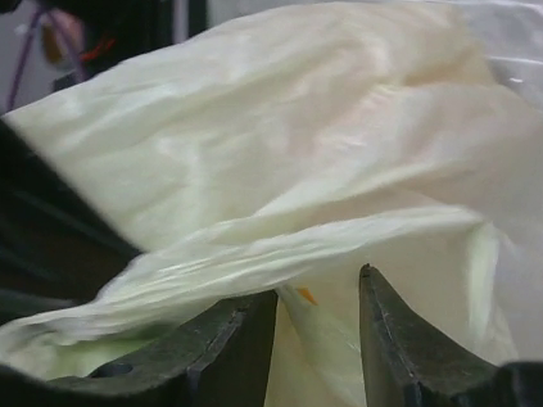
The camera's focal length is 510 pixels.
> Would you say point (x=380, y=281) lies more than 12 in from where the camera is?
No
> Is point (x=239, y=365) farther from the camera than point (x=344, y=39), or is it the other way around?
point (x=344, y=39)
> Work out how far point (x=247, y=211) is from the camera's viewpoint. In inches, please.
5.8
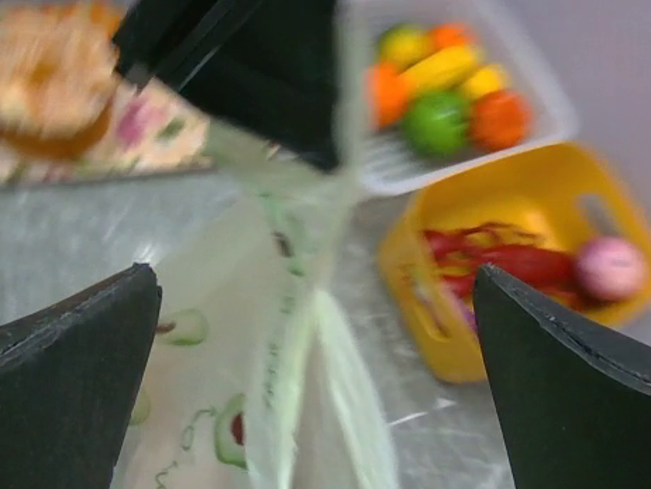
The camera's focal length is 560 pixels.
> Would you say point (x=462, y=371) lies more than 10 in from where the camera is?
Yes
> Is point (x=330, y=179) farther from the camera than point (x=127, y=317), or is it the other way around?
point (x=330, y=179)
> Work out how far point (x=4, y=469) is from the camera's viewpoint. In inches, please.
3.3
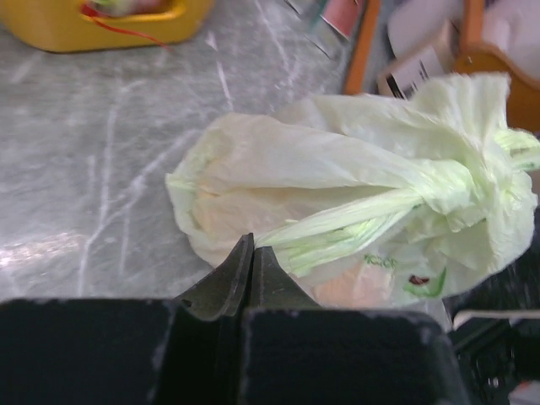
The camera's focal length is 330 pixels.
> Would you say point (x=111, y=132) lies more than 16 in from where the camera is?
No
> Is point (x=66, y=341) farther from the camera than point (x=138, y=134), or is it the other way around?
point (x=138, y=134)
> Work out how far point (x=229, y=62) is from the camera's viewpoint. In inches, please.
14.9
